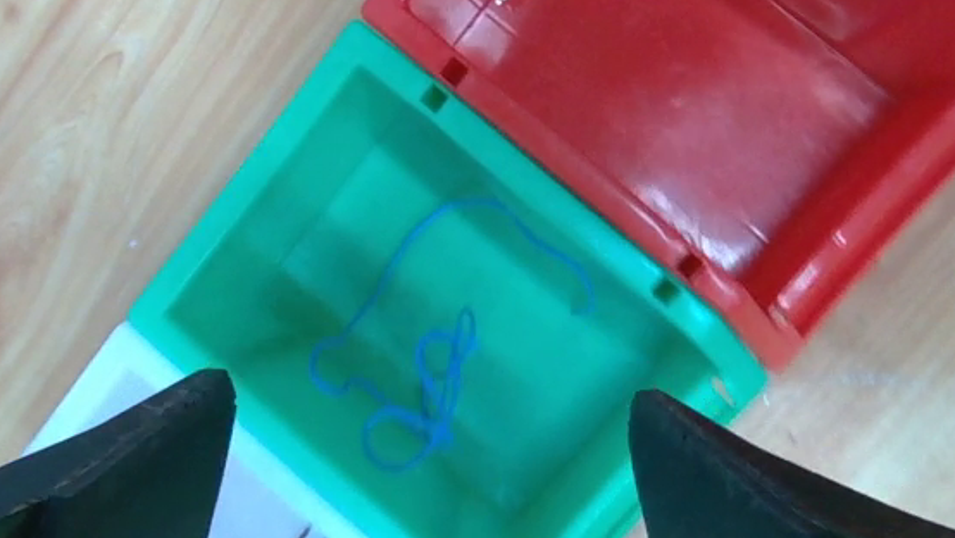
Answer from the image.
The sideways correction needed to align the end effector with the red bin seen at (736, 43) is 4.5 inches right.
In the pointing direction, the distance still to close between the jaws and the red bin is 6.9 inches.
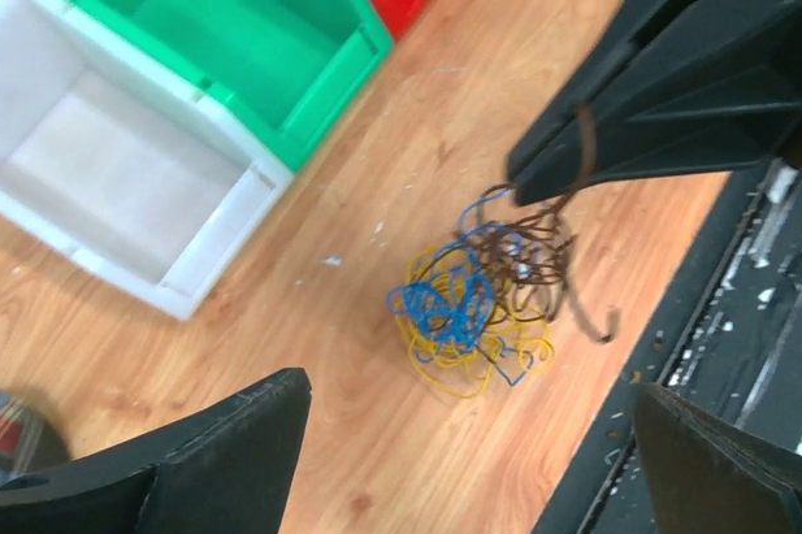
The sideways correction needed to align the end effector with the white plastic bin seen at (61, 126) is 11.4 inches left.
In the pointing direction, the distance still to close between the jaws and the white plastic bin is 10.3 inches.
